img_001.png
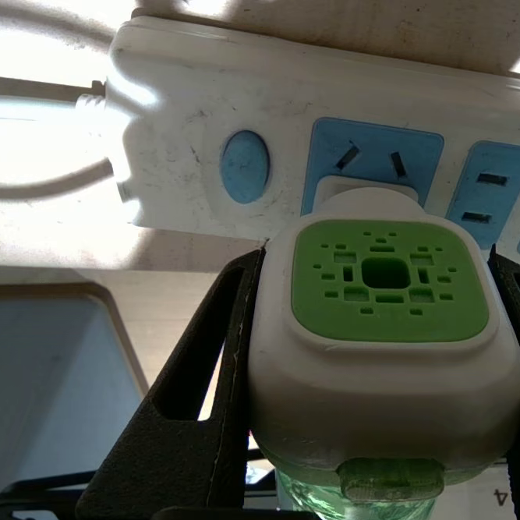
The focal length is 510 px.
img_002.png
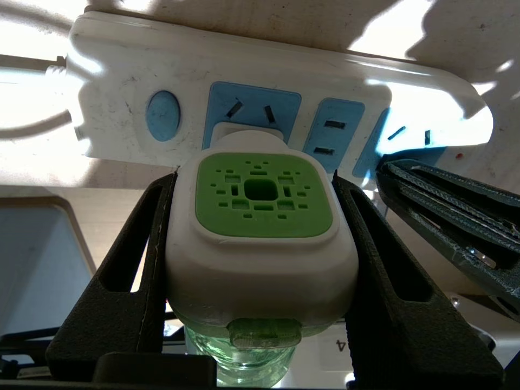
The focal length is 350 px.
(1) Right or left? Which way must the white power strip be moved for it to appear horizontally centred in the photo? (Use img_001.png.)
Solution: Left
